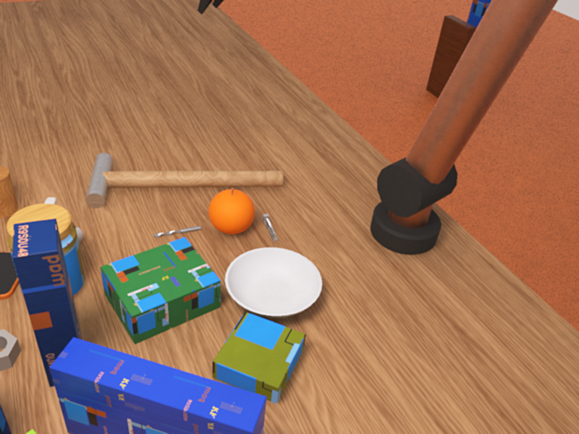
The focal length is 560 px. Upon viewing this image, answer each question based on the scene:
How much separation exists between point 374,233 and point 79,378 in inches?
18.21

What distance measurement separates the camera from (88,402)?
1.630ft

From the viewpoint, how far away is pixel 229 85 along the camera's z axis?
1181 millimetres

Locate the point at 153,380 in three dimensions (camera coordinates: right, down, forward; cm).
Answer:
(-11.6, 13.9, 47.9)

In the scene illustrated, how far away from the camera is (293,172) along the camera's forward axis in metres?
0.94

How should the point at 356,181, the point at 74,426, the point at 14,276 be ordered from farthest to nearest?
the point at 356,181 → the point at 14,276 → the point at 74,426

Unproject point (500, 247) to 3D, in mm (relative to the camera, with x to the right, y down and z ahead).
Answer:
(863, 123, 2301)

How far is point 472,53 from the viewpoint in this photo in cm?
61.4

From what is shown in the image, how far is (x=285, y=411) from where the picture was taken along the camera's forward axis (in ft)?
1.91

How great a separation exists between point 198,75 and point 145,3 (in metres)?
0.48

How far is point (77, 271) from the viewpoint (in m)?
0.67

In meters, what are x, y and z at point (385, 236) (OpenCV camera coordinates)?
(0.135, 0.027, 0.790)

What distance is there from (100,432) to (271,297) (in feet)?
0.84

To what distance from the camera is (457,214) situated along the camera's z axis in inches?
96.68

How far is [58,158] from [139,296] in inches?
15.63

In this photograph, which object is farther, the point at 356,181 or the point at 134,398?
the point at 356,181

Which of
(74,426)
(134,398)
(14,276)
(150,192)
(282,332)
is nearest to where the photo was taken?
(134,398)

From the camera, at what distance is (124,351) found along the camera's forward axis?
0.62 meters

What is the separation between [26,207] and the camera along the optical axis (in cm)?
64.7

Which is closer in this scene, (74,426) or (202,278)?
(74,426)

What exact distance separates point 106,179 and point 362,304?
1.393ft

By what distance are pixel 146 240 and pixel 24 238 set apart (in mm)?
286

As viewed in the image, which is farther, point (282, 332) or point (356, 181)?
point (356, 181)
